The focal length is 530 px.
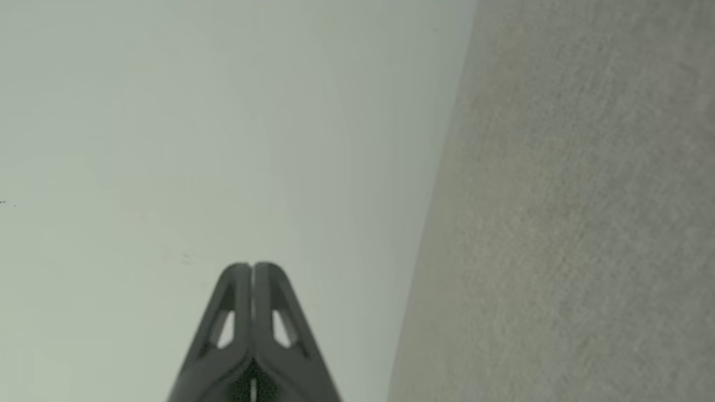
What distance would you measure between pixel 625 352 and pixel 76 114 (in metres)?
0.57

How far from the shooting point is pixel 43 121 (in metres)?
0.56

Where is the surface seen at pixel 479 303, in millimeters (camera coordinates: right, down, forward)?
(67, 58, 313)

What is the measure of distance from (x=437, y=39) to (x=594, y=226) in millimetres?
418

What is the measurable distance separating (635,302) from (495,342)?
0.10 meters

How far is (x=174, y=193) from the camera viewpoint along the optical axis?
630 millimetres

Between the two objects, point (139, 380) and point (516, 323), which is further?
point (139, 380)

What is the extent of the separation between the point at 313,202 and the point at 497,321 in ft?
1.31

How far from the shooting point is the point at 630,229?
0.664 feet

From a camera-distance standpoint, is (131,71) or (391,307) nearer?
(131,71)

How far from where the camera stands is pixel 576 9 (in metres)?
0.24

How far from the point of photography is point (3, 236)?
61.6cm

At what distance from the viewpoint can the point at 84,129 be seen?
575 mm

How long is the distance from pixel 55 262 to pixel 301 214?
343 millimetres

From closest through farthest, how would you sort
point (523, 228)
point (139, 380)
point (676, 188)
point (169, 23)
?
point (676, 188) < point (523, 228) < point (169, 23) < point (139, 380)

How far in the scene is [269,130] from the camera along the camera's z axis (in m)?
0.61

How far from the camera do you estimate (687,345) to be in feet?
0.58

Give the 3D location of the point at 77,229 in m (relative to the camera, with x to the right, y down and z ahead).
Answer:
(-0.363, 0.034, 0.630)

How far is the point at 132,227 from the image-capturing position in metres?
0.64

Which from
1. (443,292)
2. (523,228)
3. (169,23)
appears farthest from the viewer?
(169,23)

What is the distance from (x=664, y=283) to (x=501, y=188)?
115 millimetres

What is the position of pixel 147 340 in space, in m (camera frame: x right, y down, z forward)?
(-0.310, 0.207, 0.727)

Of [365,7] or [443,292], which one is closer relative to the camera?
[443,292]
